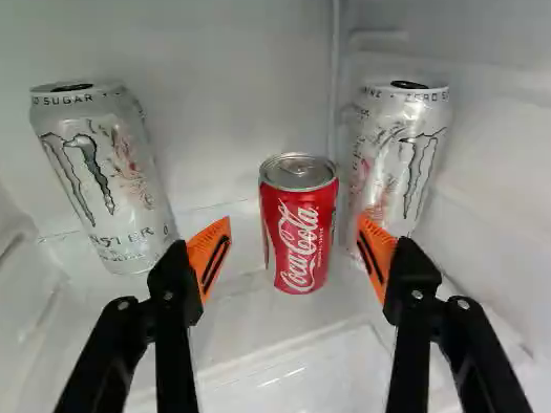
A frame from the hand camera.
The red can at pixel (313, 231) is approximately 5.0 centimetres in width.
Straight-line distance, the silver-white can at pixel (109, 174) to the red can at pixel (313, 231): 14.6 centimetres.
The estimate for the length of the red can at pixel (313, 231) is 11.0 centimetres.
